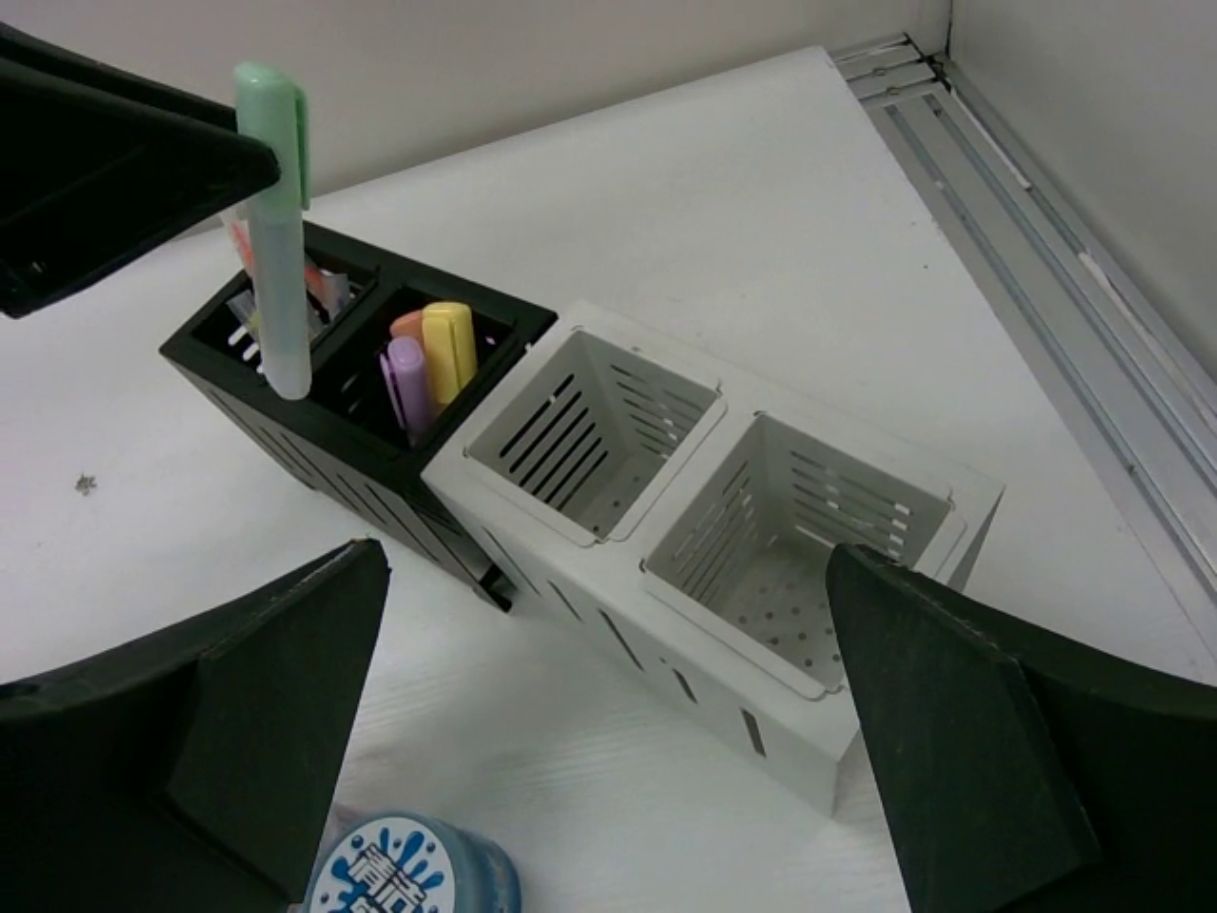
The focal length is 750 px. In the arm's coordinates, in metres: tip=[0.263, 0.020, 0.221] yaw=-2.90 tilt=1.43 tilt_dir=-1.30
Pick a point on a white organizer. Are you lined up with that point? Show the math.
White organizer: pixel (761, 571)
Going straight down, the gripper lands at: (718, 769)
Offset right in the image ~ 0.029 m
Offset up in the image ~ 0.081 m
Image right, in the arm's axes = (cos(yaw), sin(yaw)) = (cos(-2.90), sin(-2.90)) = (-0.971, -0.239)
Image up, in the arm's axes = (-sin(yaw), cos(yaw)) = (0.239, -0.971)
Move = offset right * image right + offset up * image up = 0.029 * (-0.971, -0.239) + 0.081 * (0.239, -0.971) = (-0.009, -0.086) m
Goal = tip + move = (0.263, 0.020) + (-0.009, -0.086) = (0.254, -0.066) m
Distance to move = sqrt((-0.009)**2 + (-0.086)**2) = 0.086 m
Lined up (within 0.02 m)? 0.086 >= 0.02, so no
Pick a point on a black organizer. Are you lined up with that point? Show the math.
Black organizer: pixel (339, 451)
Going straight down, the gripper lands at: (718, 769)
Offset right in the image ~ -0.139 m
Offset up in the image ~ 0.109 m
Image right, in the arm's axes = (cos(yaw), sin(yaw)) = (cos(-2.90), sin(-2.90)) = (-0.971, -0.239)
Image up, in the arm's axes = (-sin(yaw), cos(yaw)) = (0.239, -0.971)
Move = offset right * image right + offset up * image up = -0.139 * (-0.971, -0.239) + 0.109 * (0.239, -0.971) = (0.161, -0.073) m
Goal = tip + move = (0.263, 0.020) + (0.161, -0.073) = (0.424, -0.053) m
Distance to move = sqrt(0.161**2 + (-0.073)**2) = 0.177 m
Lined up (within 0.02 m)? 0.177 >= 0.02, so no
